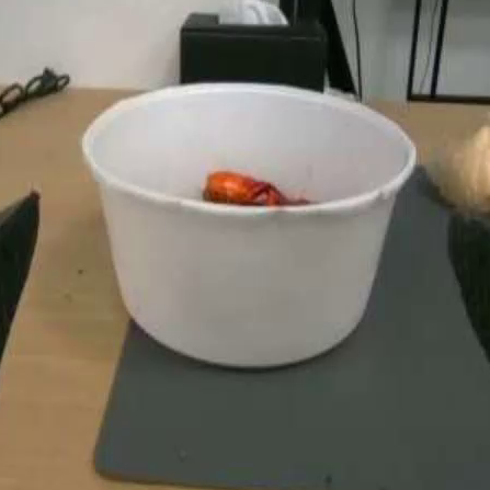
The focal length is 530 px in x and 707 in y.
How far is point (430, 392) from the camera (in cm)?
32.2
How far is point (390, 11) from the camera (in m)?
2.87
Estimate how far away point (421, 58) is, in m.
2.92
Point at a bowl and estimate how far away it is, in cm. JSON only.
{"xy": [245, 226], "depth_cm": 28.5}
